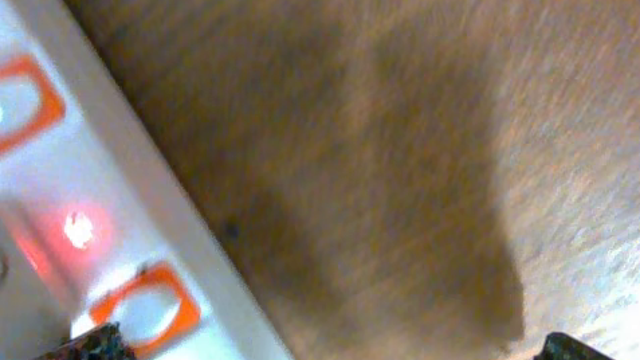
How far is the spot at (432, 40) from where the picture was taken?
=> 9.9cm
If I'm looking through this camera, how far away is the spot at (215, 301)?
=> 10.1cm
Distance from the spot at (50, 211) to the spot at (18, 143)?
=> 1.6cm
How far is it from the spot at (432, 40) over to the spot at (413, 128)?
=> 2.0cm
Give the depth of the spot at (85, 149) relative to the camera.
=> 9.5cm
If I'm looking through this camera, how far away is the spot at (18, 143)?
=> 9.5cm
